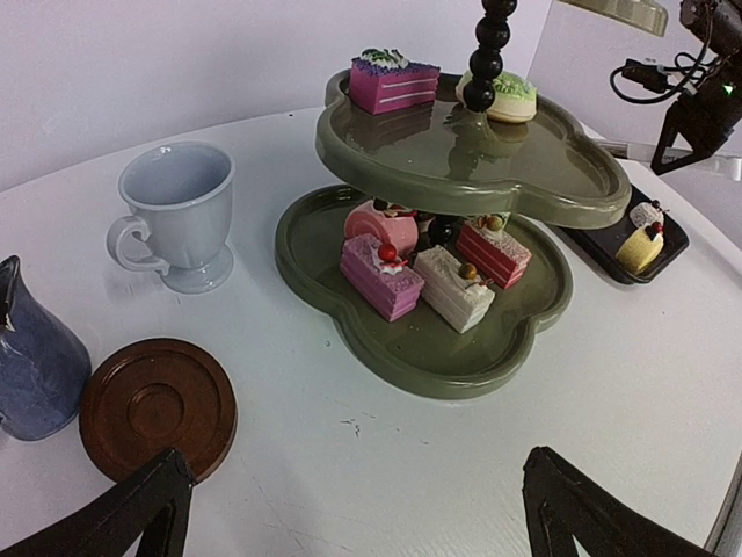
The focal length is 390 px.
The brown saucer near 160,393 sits 19.3cm from the gripper's fingertips.
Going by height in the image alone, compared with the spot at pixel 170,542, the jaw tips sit higher.
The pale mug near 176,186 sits 27.0cm from the gripper's fingertips.
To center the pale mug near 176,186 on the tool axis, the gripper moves 14.6cm left and 2.7cm up.
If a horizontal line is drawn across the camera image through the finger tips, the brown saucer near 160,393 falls above it.
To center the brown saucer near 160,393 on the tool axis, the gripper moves 13.2cm left and 8.4cm down.
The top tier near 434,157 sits 18.8cm from the gripper's fingertips.
